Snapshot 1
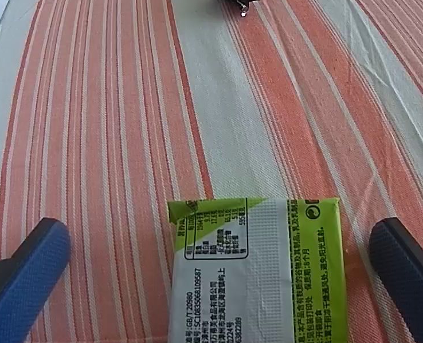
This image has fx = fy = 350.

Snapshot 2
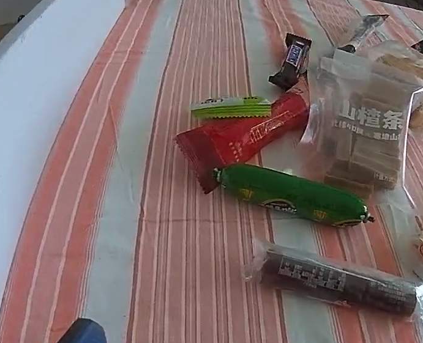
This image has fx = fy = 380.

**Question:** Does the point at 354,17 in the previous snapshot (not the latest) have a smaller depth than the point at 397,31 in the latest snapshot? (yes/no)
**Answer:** Yes.

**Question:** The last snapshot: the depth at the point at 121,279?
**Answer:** Roughly 0.206 meters.

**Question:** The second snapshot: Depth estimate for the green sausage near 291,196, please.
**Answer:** Roughly 0.230 meters.

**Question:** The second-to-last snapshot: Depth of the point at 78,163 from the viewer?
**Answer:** Roughly 0.132 meters.

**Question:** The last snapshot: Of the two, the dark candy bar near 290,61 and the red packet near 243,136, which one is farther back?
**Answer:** The dark candy bar.

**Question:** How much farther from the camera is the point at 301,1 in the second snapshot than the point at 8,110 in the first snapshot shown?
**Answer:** 0.403 meters.

